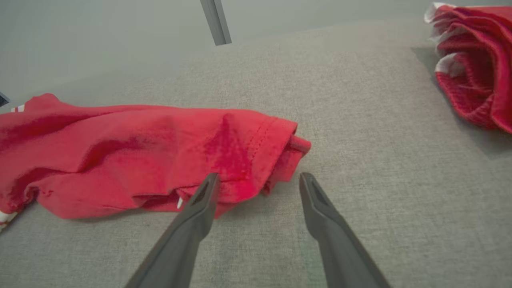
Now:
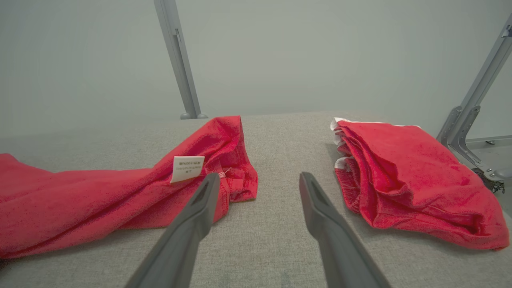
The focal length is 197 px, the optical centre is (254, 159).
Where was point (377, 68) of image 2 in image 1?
out of view
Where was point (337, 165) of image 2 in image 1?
[439, 68]
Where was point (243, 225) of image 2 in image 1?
[321, 144]
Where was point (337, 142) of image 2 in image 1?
[438, 38]
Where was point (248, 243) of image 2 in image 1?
[332, 163]
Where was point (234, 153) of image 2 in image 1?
moved
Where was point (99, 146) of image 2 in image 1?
[135, 78]
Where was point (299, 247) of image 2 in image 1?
[402, 167]
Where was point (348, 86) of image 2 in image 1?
out of view
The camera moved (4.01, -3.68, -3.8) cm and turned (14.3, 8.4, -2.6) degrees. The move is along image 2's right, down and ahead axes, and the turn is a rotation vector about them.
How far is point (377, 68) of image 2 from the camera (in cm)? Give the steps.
In image 1: out of view, so can't triangulate
Depth: about 63.5 cm
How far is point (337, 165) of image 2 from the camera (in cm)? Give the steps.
In image 1: (439, 68)
Lens distortion: too large to triangulate
Depth: about 24.8 cm
